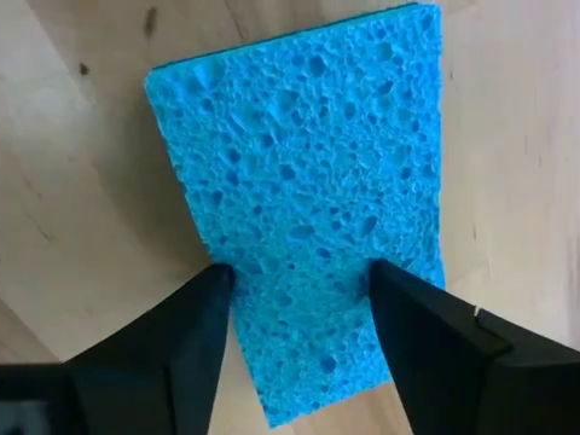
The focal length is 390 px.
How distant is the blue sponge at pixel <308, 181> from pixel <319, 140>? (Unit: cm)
I'd say 1.0cm.

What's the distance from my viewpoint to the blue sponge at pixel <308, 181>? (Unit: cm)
It's roughly 9.0cm from the lens.

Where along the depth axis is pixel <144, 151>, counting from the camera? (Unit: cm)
Maybe 9.2cm.

